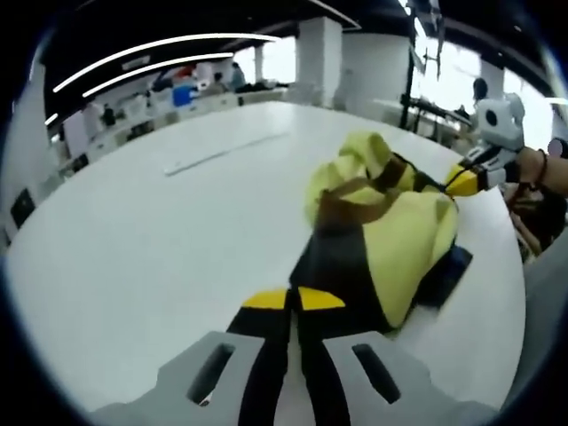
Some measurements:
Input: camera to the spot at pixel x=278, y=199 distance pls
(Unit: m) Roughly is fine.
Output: 0.23 metres
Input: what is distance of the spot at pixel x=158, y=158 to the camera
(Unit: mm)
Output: 357 millimetres
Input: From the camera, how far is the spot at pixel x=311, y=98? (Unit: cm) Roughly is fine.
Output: 229 centimetres
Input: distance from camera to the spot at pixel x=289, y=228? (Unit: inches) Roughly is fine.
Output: 7 inches
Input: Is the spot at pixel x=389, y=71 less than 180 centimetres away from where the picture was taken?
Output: no
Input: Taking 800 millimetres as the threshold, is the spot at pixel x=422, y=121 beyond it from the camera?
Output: yes
